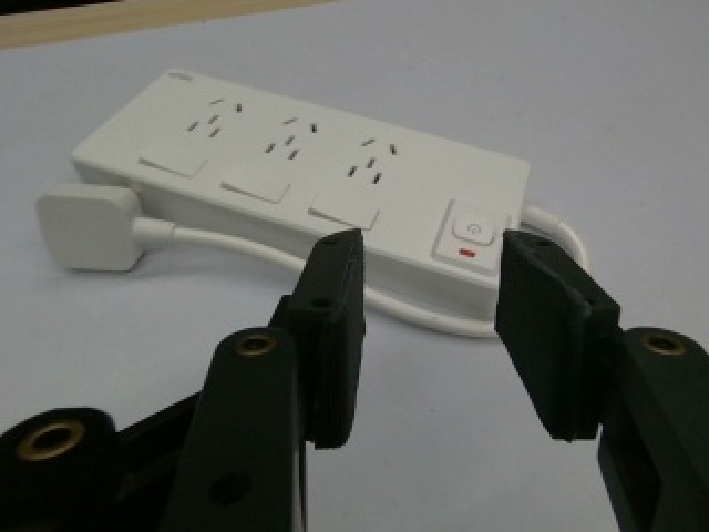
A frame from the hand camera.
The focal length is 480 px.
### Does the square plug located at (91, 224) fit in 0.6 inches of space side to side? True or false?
False

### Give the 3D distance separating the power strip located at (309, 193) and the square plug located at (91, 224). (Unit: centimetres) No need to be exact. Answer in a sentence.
The vector from the power strip located at (309, 193) to the square plug located at (91, 224) has a length of 9 centimetres.

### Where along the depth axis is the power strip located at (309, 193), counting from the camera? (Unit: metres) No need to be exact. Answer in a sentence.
Looking through the camera, the power strip located at (309, 193) is about 0.22 metres away.

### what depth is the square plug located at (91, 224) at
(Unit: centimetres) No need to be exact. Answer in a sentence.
Seen from the camera, the square plug located at (91, 224) lies at a depth of 20 centimetres.

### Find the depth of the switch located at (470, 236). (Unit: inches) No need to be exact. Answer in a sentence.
The distance from the camera to the switch located at (470, 236) is 8 inches.

